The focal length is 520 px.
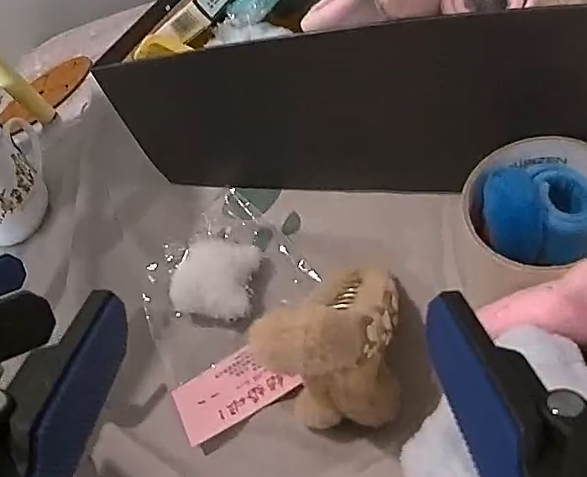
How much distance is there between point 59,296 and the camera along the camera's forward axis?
35.3cm

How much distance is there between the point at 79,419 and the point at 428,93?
211 millimetres

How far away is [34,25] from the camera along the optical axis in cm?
90.6

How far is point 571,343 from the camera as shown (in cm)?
16.0

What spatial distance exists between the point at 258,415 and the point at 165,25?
0.810 ft

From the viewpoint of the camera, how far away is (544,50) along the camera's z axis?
193mm

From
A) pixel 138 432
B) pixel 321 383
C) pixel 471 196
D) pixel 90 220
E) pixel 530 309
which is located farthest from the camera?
pixel 90 220

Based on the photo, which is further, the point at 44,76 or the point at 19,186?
the point at 44,76

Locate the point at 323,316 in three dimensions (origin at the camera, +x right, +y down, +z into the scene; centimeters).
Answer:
(1.0, 2.6, 16.9)

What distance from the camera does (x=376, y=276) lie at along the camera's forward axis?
0.819 ft

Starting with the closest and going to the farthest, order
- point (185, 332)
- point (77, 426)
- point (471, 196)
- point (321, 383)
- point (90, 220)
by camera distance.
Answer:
point (77, 426), point (321, 383), point (471, 196), point (185, 332), point (90, 220)

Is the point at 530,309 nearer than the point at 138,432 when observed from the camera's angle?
Yes

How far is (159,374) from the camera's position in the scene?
0.28 m

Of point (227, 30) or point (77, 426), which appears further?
point (227, 30)

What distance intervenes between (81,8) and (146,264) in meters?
0.92

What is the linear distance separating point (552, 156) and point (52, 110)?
1.917 feet

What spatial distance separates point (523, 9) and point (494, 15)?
0.044 ft

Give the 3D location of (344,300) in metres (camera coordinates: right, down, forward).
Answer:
(0.024, 0.029, 0.237)

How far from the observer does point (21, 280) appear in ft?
0.75

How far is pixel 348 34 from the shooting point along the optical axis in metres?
0.22

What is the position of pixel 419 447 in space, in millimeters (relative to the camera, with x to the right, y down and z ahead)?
(46, 78, 175)

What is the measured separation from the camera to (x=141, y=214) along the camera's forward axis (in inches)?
15.13

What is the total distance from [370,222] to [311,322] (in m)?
0.14
